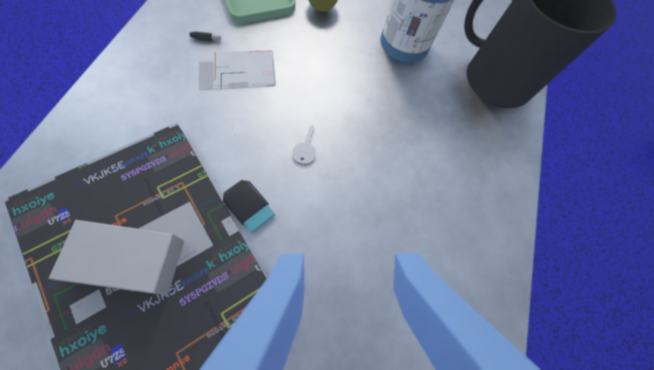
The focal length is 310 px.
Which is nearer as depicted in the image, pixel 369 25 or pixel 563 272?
pixel 369 25

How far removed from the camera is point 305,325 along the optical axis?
0.265 m

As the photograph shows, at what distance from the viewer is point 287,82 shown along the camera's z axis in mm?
360

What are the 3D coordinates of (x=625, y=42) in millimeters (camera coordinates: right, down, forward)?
(1376, -660, 1430)

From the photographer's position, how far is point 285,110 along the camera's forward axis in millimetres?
345

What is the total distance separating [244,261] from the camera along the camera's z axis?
27.0cm

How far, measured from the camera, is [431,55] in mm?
395

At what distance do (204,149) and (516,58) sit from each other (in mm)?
332

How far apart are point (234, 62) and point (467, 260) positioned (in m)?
0.332

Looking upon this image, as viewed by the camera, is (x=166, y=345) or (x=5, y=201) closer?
(x=166, y=345)

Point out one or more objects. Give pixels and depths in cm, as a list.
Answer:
- plug (247, 205): 29.2 cm
- mug (532, 45): 29.8 cm
- key (305, 149): 32.5 cm
- card (236, 69): 36.0 cm
- box (119, 257): 23.6 cm
- book (147, 200): 28.3 cm

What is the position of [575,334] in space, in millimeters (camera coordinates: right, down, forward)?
(739, 446, 920)

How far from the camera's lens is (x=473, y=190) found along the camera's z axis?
1.075 ft

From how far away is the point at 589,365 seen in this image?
891 millimetres

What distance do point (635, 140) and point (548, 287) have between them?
2.492ft

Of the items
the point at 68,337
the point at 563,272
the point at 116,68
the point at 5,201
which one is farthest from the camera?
the point at 563,272

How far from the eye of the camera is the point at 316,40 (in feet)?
1.275

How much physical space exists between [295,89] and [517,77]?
24.1cm
